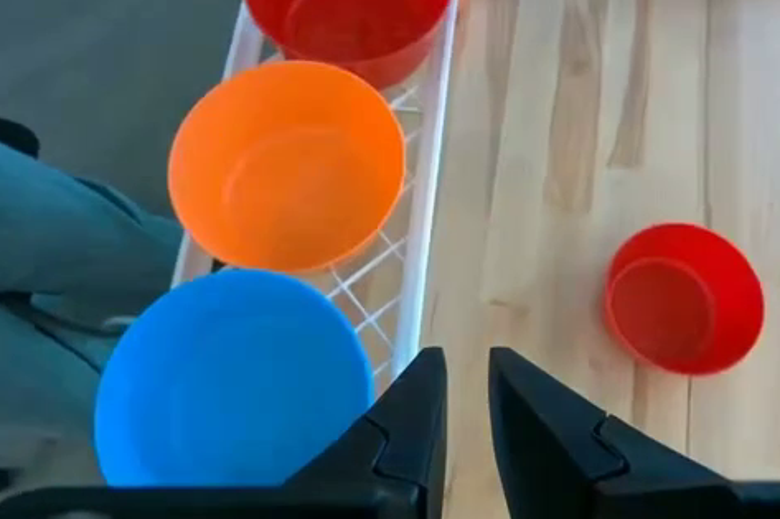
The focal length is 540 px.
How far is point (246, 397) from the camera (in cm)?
27.2
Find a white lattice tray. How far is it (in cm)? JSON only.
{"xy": [373, 287], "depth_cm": 45.1}
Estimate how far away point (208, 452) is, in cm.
26.5
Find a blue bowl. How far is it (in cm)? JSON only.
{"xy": [234, 392], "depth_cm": 27.3}
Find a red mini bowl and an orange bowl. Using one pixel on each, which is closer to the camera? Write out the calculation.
Red mini bowl: at (685, 295), depth ≈ 44.6 cm
Orange bowl: at (286, 175), depth ≈ 30.3 cm
Depths: 30.3 < 44.6
Closer to the camera: orange bowl
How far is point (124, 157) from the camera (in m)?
1.39
